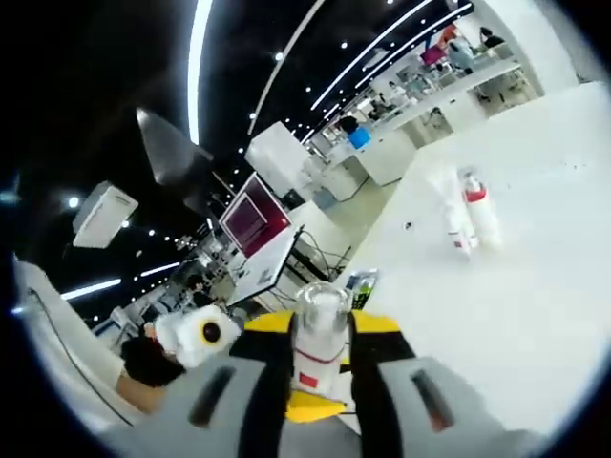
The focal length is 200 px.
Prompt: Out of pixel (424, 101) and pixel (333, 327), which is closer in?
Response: Pixel (333, 327)

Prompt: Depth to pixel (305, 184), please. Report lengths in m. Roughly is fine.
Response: 4.6 m

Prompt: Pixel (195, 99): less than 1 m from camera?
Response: No

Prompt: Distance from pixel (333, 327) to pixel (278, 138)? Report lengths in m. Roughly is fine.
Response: 5.0 m

